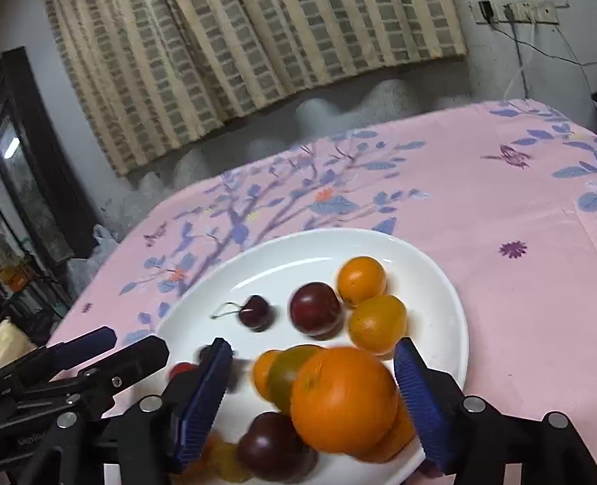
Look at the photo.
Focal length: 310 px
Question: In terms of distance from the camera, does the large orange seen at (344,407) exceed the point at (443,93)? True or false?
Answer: False.

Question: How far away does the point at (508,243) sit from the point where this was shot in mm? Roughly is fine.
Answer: ~223 millimetres.

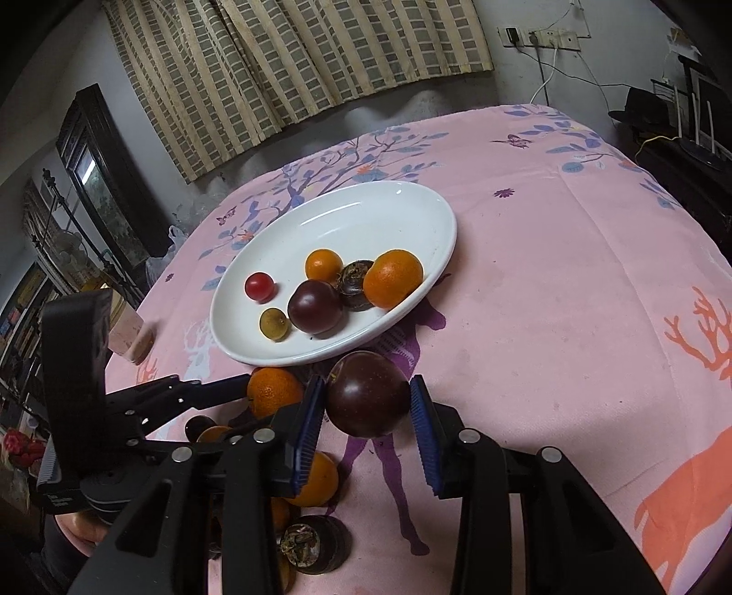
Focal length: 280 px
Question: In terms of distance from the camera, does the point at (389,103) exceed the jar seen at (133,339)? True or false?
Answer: True.

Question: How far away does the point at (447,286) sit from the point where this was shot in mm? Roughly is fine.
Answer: ~213 millimetres.

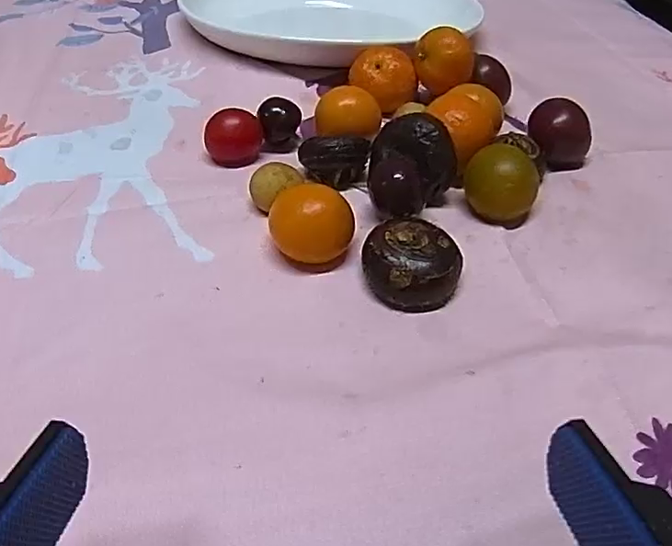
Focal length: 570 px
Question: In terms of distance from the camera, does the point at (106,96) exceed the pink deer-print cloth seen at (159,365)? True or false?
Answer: True.

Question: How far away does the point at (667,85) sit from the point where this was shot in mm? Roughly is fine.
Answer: ~423 millimetres.

